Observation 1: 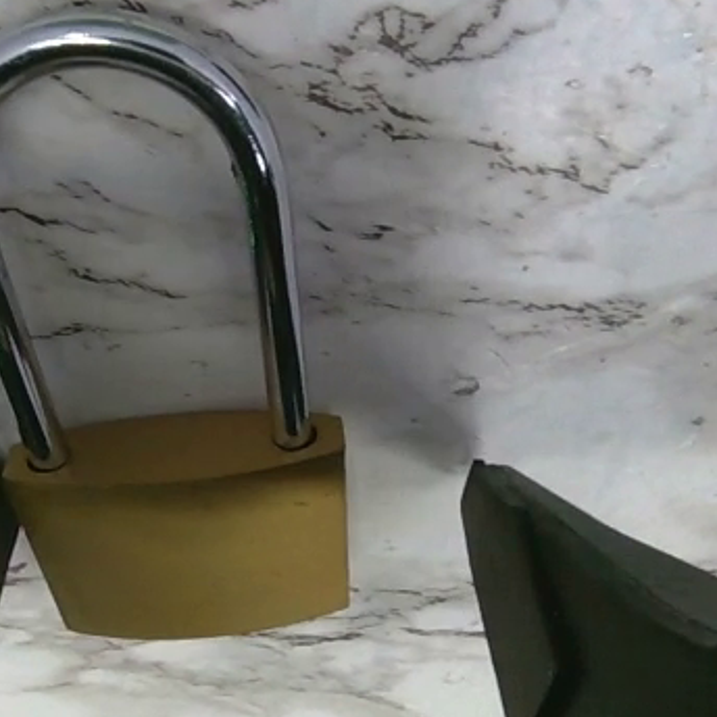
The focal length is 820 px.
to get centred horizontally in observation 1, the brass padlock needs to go right.
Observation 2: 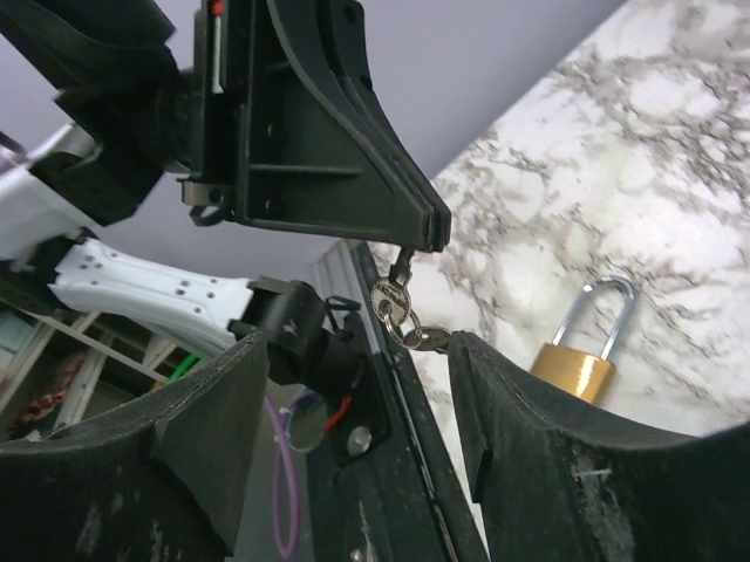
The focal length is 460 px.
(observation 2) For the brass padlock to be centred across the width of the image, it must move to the left.
